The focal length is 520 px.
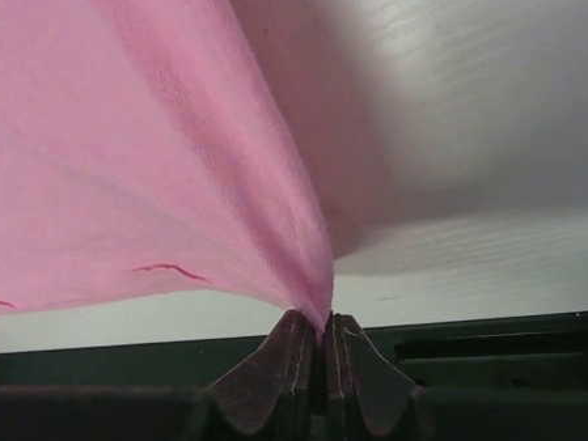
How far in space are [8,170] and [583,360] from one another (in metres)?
0.25

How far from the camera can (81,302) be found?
1.032 feet

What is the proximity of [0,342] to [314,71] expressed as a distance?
393mm

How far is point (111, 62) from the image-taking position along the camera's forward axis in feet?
0.55

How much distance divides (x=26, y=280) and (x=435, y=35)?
0.29 metres

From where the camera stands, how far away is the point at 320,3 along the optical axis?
12.9cm

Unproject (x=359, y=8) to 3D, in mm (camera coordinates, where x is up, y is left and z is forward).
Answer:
(53, -16, 126)

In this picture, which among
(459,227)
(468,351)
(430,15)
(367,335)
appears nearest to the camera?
(367,335)

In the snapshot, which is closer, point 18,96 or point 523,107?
point 523,107

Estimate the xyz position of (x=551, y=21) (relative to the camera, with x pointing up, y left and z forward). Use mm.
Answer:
(45, -58, 111)

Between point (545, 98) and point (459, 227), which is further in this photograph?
point (459, 227)

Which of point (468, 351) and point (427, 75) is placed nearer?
point (427, 75)

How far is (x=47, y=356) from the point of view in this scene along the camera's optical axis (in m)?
0.39

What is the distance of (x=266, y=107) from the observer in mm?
156

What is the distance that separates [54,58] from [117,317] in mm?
178

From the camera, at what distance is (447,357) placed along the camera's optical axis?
0.665ft

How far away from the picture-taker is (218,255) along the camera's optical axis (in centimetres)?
22.0

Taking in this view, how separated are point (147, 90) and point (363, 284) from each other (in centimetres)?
10.5

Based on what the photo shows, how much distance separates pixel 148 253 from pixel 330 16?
6.06 inches

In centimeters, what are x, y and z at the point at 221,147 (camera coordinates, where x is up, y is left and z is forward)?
(2.5, 2.4, 17.5)

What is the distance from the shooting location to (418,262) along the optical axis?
0.18 metres

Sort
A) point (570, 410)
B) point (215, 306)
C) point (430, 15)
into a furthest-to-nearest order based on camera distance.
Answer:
point (215, 306) → point (430, 15) → point (570, 410)

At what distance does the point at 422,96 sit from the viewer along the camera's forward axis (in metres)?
0.14
